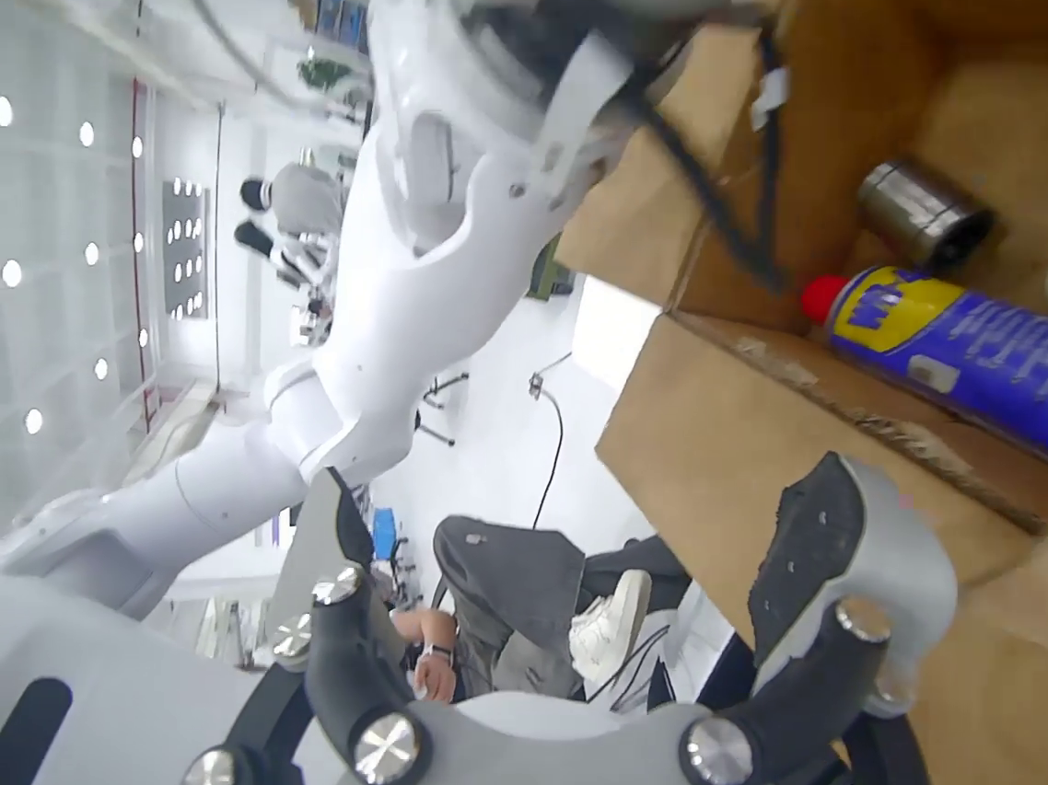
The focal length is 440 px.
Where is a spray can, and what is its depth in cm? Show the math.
Location: (983, 374)
Edges: (954, 412), (1008, 304)
Span in the image = sqrt((1008 - 954)**2 + (412 - 304)**2) = 121 px
True span ~ 6.2 cm
Distance = focal length * true span / span in the image = 440 * 6.2 / 121 = 22.5 cm
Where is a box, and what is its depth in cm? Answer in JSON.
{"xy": [700, 422], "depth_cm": 26.8}
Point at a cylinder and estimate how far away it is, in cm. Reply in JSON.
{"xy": [925, 208], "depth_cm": 25.6}
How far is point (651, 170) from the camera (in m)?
0.306
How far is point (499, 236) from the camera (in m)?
0.181
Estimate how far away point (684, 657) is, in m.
0.773
